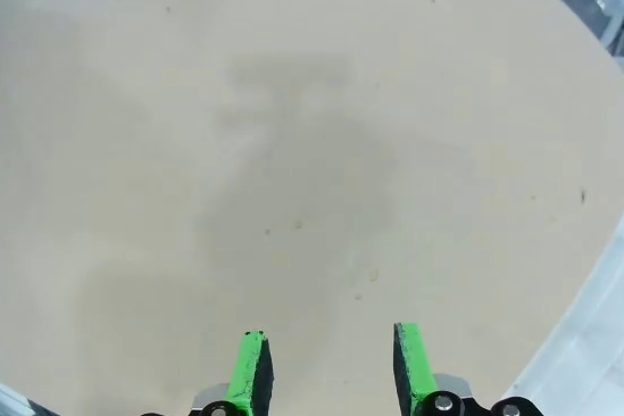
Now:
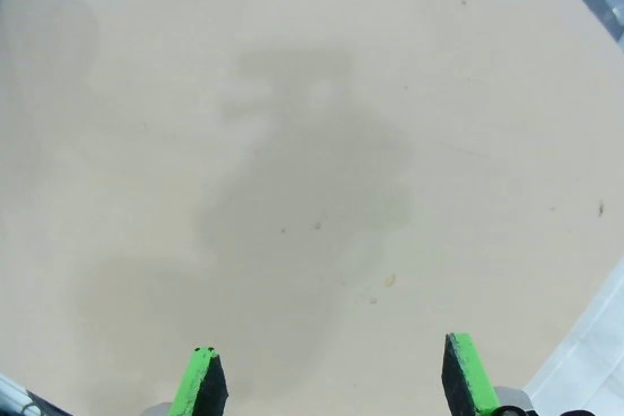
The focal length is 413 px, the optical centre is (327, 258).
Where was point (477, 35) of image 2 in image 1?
[449, 33]
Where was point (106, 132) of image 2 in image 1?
[94, 145]
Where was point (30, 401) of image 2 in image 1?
[32, 413]
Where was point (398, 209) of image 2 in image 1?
[379, 207]
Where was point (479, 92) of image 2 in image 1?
[453, 89]
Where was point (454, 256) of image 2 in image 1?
[438, 251]
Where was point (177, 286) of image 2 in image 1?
[169, 292]
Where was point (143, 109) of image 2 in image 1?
[129, 122]
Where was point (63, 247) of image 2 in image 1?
[57, 258]
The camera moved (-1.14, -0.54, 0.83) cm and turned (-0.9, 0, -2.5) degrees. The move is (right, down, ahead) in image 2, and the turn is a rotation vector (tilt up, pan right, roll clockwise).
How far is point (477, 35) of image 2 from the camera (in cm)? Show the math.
Same point in image 1: (449, 33)
Lens distortion: too large to triangulate
Estimated depth ≈ 27.2 cm
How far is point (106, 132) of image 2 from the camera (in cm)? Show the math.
Same point in image 1: (94, 145)
Lens distortion: too large to triangulate
Estimated depth ≈ 25.9 cm
